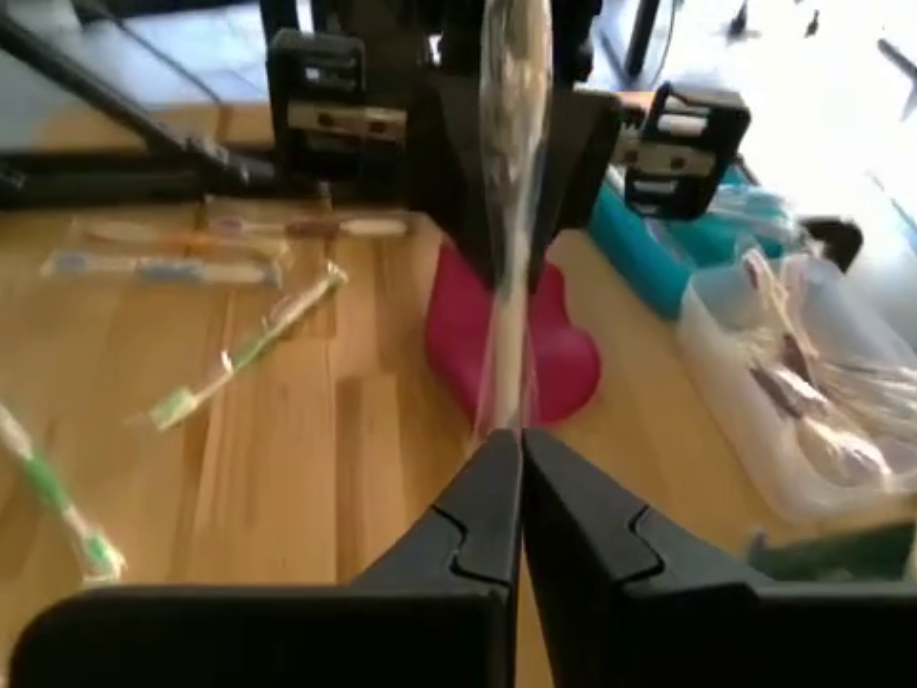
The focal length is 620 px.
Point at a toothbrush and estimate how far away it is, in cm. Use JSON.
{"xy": [182, 402], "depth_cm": 43.4}
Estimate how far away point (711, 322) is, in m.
0.43
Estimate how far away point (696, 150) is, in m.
0.25
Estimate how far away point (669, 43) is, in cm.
273.7
